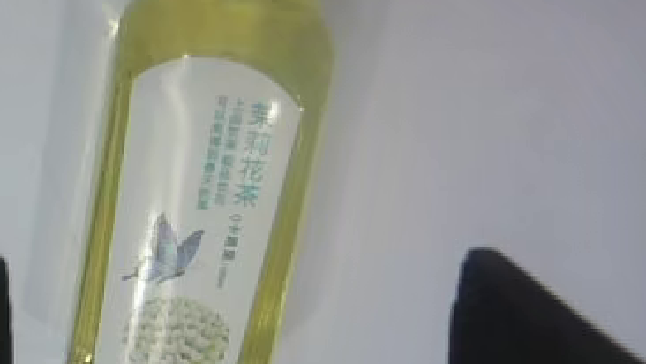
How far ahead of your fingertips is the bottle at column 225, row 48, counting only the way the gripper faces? The bottle lies ahead of the gripper tips, along the gripper axis, by 0.104 metres.
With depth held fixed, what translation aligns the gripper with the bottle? You point straight at the bottle after moving 0.001 metres left and 0.003 metres up.
